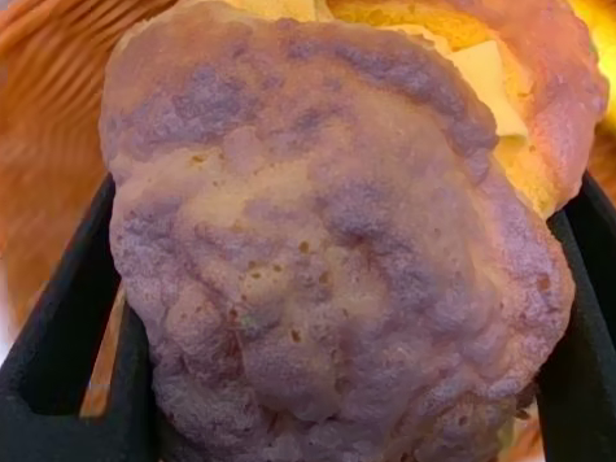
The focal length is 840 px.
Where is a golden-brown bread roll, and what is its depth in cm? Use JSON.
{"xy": [345, 175], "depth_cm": 8.7}
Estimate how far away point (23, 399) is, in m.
0.091
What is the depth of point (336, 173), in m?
0.087
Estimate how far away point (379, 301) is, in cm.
8.7
